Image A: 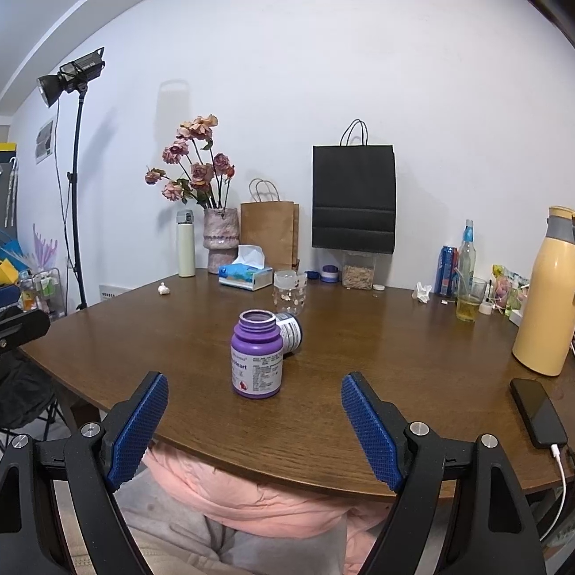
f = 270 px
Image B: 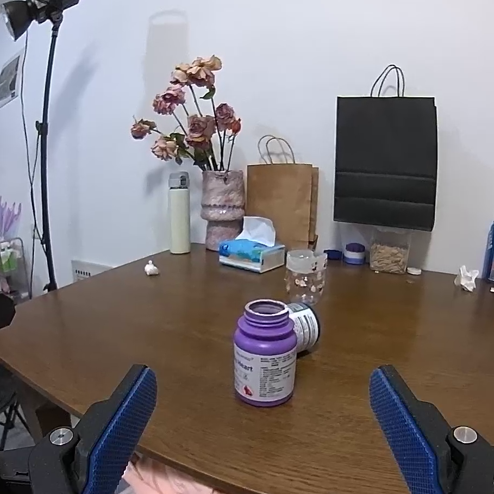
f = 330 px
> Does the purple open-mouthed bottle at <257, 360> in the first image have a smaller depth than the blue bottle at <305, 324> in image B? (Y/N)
Y
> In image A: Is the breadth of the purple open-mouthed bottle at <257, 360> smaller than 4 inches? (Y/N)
Y
